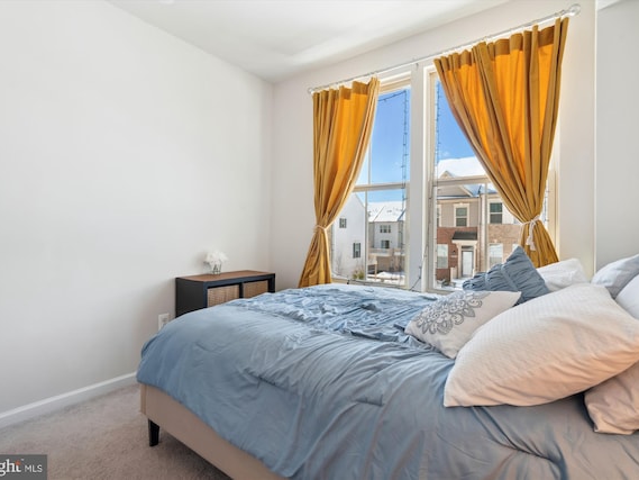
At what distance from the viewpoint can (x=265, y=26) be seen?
2.73 meters

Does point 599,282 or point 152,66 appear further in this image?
point 152,66

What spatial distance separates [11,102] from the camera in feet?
6.78

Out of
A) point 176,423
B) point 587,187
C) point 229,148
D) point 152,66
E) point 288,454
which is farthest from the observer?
point 229,148

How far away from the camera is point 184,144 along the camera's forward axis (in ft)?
9.68

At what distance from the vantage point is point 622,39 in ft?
6.01

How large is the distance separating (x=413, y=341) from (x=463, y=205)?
1.82 m

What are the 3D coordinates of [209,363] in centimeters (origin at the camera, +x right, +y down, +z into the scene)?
(-45, 51, 139)

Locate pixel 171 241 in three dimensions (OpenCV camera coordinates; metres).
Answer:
(-1.26, 0.01, 2.88)

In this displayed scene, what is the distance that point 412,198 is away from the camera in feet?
9.50

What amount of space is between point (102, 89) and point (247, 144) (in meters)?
1.35

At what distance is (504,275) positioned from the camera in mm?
1443

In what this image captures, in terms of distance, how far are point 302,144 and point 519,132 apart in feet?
6.71

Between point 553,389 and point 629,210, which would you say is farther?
point 629,210

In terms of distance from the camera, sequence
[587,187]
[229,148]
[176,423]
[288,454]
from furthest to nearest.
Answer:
[229,148], [587,187], [176,423], [288,454]

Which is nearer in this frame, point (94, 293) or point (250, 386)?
point (250, 386)

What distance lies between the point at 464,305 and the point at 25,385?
8.60 feet

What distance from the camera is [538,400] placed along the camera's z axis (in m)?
0.80

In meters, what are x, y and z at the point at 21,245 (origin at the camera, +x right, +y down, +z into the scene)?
(-1.82, 0.03, 2.11)

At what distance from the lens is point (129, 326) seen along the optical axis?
2.65 meters

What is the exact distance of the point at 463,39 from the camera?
259 cm

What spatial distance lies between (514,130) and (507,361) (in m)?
2.08

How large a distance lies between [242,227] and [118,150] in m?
1.29
